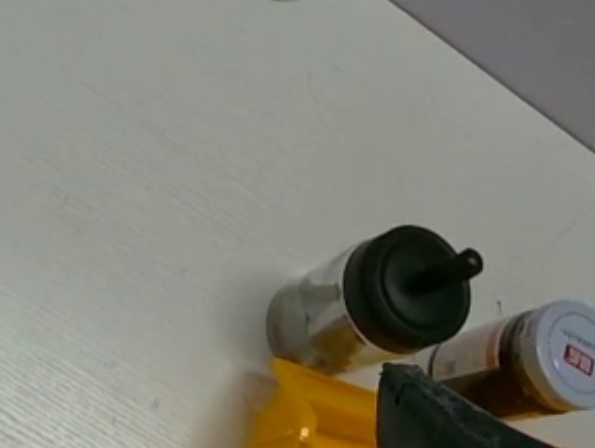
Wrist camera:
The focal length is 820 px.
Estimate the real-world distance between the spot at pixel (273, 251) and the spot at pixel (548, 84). 26.8 centimeters
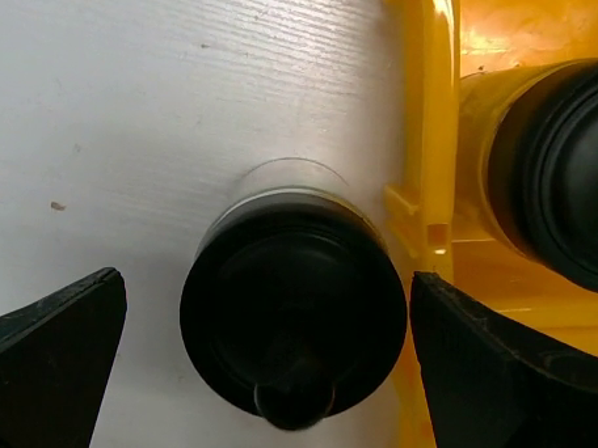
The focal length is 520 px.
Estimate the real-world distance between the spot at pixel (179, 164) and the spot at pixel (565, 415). 19.7 centimeters
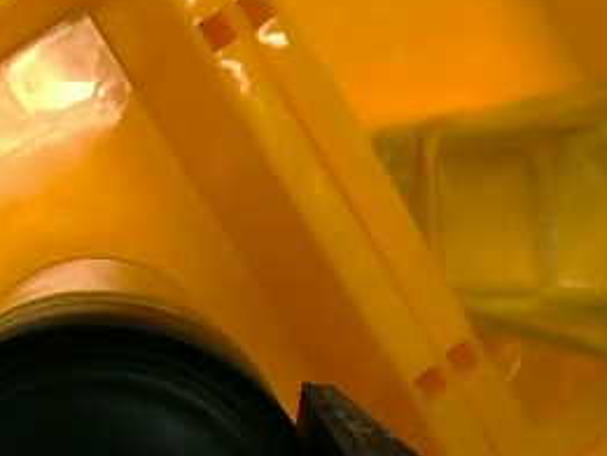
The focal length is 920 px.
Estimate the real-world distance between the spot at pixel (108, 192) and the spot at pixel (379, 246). 9.0 centimeters
